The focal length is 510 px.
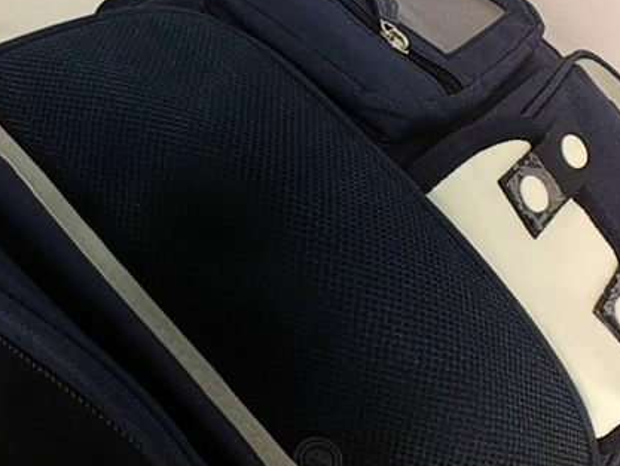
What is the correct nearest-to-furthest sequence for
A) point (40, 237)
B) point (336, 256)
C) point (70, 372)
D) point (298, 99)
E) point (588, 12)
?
point (70, 372)
point (40, 237)
point (336, 256)
point (298, 99)
point (588, 12)

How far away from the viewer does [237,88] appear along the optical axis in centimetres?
16.8

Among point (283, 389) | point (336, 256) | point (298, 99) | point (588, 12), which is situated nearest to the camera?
point (283, 389)

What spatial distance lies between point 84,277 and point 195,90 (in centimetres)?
8.0

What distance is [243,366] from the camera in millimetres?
130

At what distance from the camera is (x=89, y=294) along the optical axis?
0.105 m

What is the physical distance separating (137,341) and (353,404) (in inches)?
2.45

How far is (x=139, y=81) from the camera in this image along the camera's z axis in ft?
0.504

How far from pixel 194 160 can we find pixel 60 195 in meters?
0.046

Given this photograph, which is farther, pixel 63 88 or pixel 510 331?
pixel 510 331

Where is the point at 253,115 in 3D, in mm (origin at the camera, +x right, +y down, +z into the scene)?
(-18, -39, 165)

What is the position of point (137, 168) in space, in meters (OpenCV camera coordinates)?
(-0.050, -0.019, 0.142)

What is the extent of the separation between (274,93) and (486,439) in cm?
13.1

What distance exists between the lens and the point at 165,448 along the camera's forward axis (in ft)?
0.273

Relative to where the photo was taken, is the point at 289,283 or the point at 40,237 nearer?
the point at 40,237

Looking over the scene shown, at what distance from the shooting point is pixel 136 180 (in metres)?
0.140

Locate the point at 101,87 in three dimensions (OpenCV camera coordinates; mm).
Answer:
(-64, -46, 147)

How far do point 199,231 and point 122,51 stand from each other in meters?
0.070

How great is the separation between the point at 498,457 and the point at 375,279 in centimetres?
6.7

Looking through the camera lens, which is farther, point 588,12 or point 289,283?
point 588,12

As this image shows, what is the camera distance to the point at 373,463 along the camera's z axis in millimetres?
127

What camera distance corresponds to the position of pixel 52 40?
14.6cm

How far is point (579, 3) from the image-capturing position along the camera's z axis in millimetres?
418
